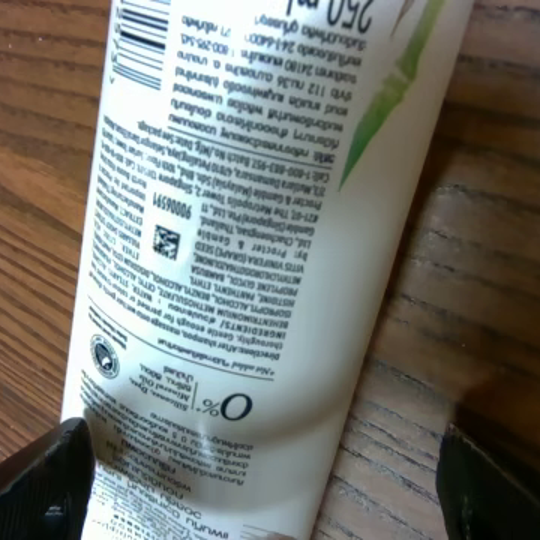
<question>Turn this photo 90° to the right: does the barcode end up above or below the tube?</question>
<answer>Above.</answer>
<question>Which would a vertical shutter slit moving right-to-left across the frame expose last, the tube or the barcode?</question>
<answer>The barcode.</answer>
